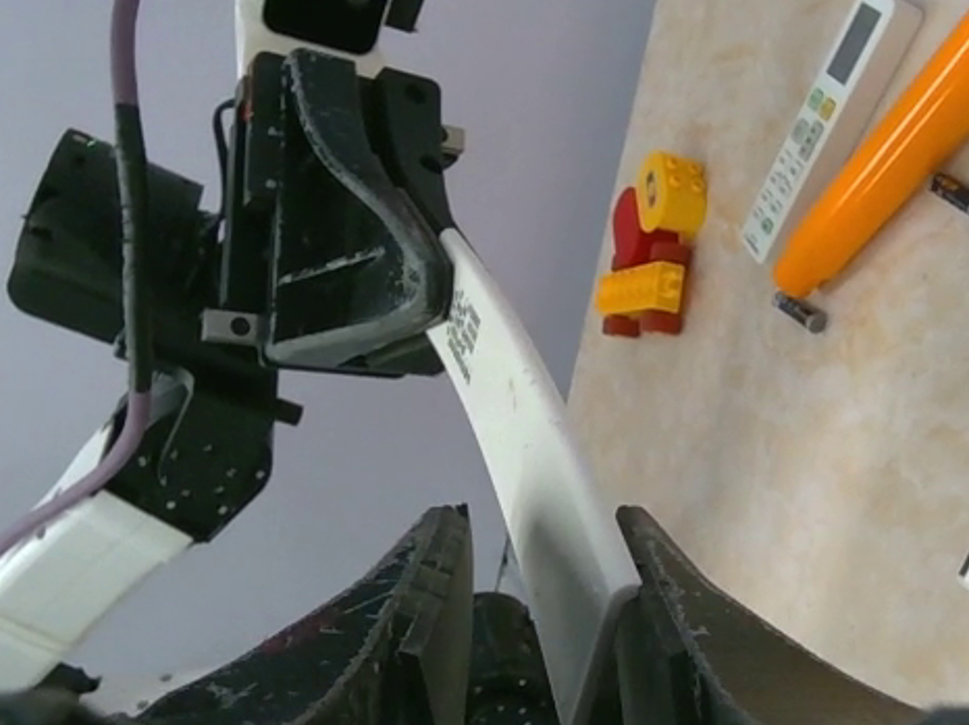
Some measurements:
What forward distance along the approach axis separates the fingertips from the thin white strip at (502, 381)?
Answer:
Around 4.6 cm.
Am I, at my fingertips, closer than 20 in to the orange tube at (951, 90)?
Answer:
Yes.
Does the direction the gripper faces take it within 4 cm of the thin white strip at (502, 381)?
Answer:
Yes.
